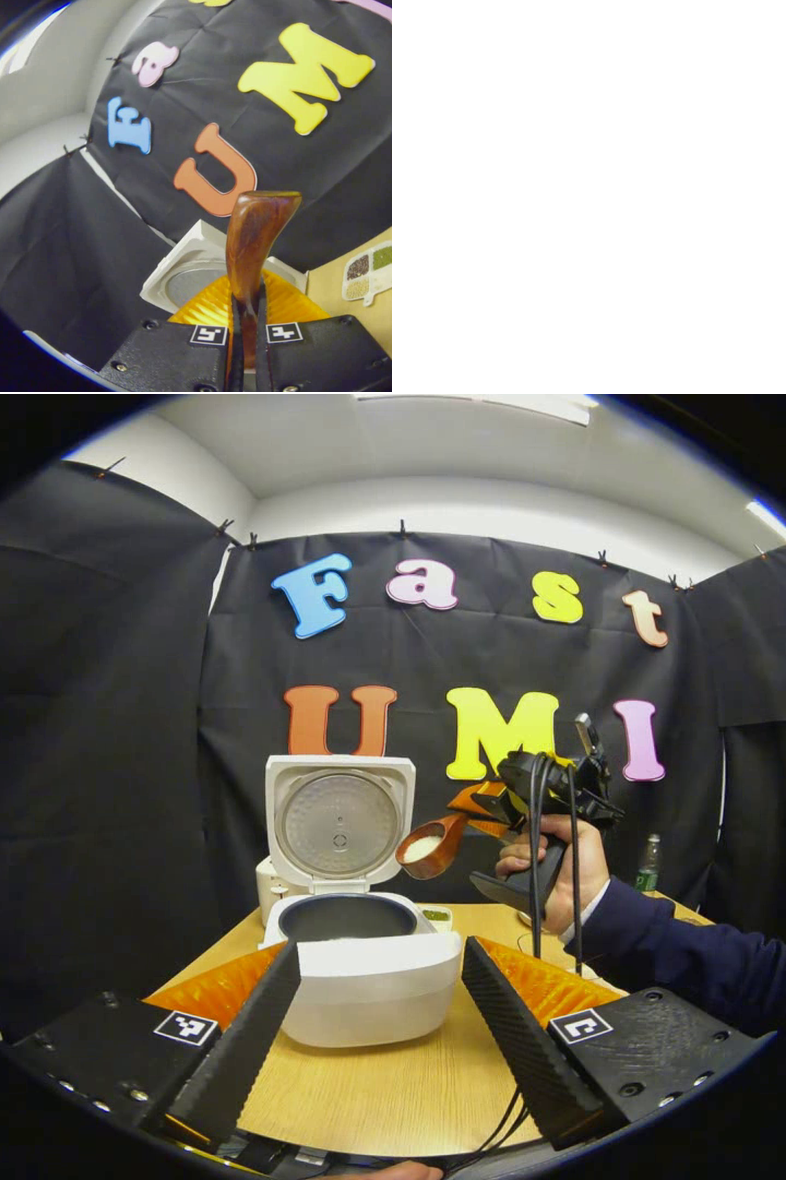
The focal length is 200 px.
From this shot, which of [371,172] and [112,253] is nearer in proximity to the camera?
[371,172]

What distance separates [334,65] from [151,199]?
2.905 ft

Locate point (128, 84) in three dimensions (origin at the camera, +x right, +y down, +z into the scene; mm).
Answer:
(-352, -567, 736)

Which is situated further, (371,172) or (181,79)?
(181,79)

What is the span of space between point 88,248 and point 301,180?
1039 millimetres

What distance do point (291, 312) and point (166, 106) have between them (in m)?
0.779

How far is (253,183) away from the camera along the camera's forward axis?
615 millimetres

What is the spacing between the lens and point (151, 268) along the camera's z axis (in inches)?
38.60

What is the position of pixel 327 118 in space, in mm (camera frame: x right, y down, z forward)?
(361, -258, 424)

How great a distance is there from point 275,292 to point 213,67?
0.727 metres

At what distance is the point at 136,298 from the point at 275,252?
2.419 ft

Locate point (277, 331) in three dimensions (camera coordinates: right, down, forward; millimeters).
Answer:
(29, 66, 59)

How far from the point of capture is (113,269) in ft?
2.943

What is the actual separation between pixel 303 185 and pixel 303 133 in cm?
18.1

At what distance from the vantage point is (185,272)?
0.927ft

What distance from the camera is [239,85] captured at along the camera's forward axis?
0.530 m

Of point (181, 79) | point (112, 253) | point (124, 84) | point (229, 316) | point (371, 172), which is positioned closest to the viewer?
point (229, 316)

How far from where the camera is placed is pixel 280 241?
60.7 cm

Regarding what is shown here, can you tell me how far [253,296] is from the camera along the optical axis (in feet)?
0.320

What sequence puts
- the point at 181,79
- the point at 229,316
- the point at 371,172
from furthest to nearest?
the point at 181,79 → the point at 371,172 → the point at 229,316

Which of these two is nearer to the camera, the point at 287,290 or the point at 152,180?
the point at 287,290

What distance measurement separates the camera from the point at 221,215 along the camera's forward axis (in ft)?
2.344

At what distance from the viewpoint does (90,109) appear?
2.972 feet
